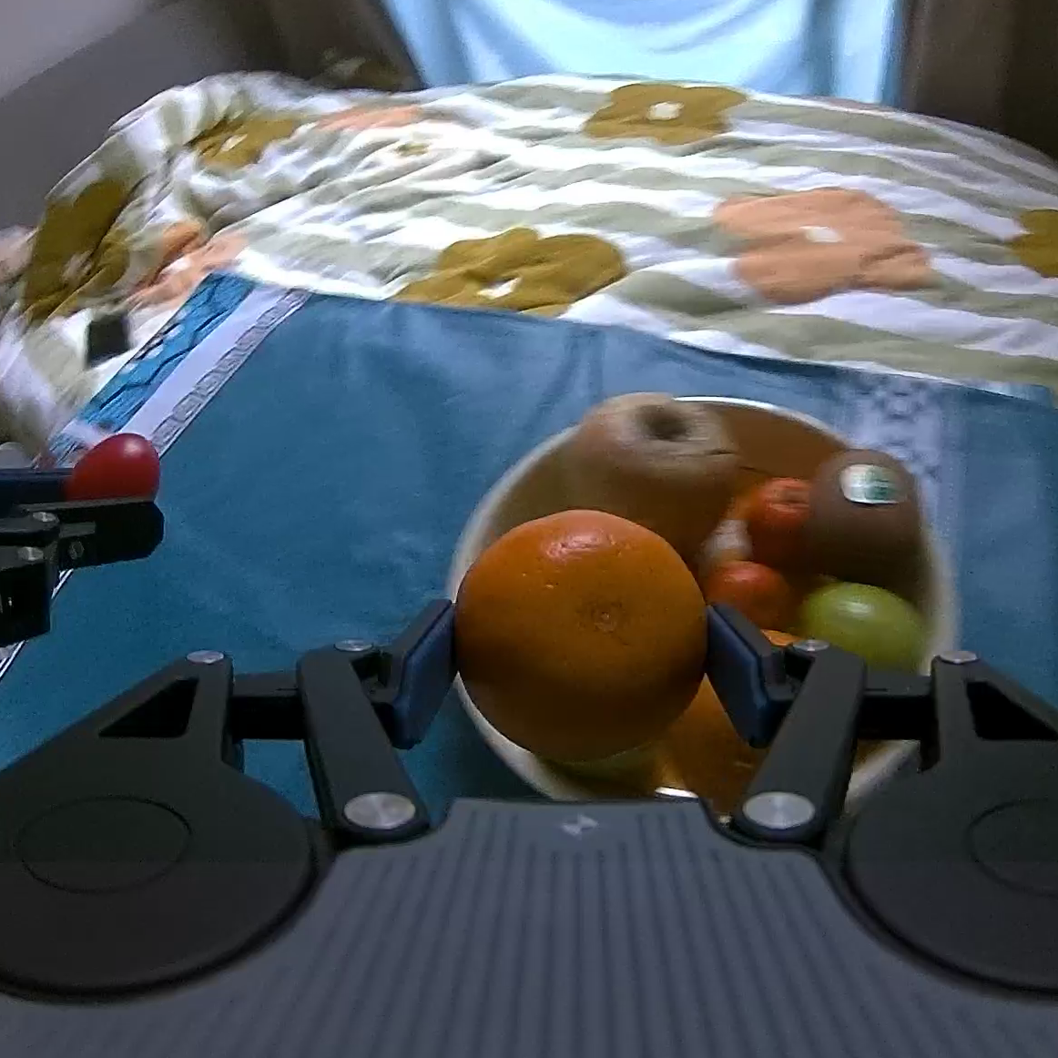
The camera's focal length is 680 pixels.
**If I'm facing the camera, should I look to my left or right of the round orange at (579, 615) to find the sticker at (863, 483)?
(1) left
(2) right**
1

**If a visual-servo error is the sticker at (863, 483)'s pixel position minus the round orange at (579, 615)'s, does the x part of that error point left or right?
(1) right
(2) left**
1

